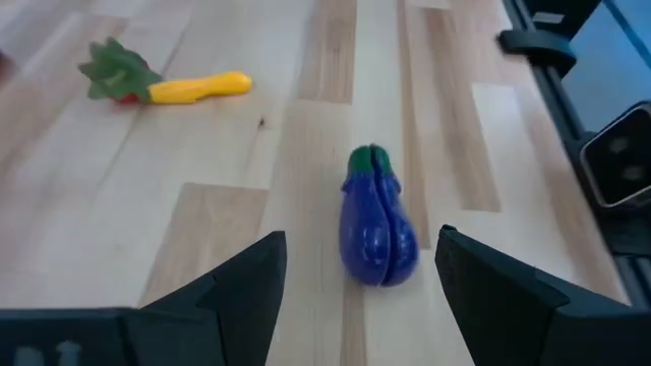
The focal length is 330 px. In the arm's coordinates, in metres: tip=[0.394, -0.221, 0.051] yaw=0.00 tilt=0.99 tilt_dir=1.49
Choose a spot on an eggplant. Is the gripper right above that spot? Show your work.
Eggplant: pixel (377, 228)
Spot straight below the gripper: (337, 295)
Gap right in the picture ≈ 0.013 m
Gap up in the picture ≈ 0.018 m
Picture right, in the arm's axes = (cos(yaw), sin(yaw)) = (cos(0.00), sin(0.00)) = (1.000, 0.000)
Picture up, in the arm's axes = (-sin(yaw), cos(yaw)) = (0.000, 1.000)
Move = gap right * picture right + gap up * picture up = 0.013 * (1.000, 0.000) + 0.018 * (0.000, 1.000) = (0.013, 0.018) m
New position = tip + move = (0.394, -0.221) + (0.013, 0.018) = (0.407, -0.203) m
Distance to move = sqrt(0.013^2 + 0.018^2) = 0.022 m
Lined up (within 0.02 m)? 0.022 >= 0.02, so no
